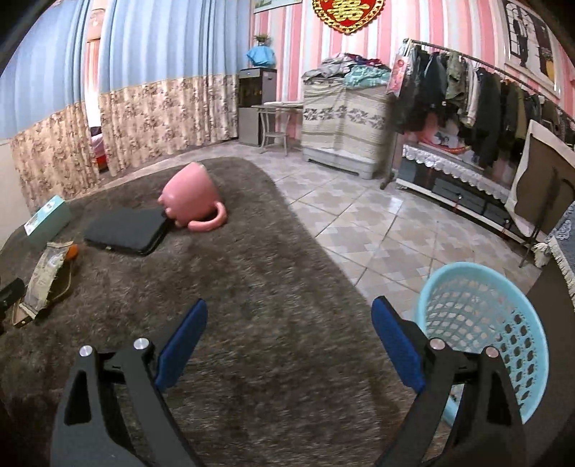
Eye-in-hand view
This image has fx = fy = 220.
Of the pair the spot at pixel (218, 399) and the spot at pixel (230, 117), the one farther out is the spot at pixel (230, 117).
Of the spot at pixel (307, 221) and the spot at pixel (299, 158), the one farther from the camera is the spot at pixel (299, 158).
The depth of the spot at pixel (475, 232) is 4.1 ft.
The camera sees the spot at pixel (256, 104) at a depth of 7.6 ft.
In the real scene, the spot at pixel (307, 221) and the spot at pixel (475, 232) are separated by 4.4 ft, point to point.
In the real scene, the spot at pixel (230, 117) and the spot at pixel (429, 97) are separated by 7.8 ft, point to point.
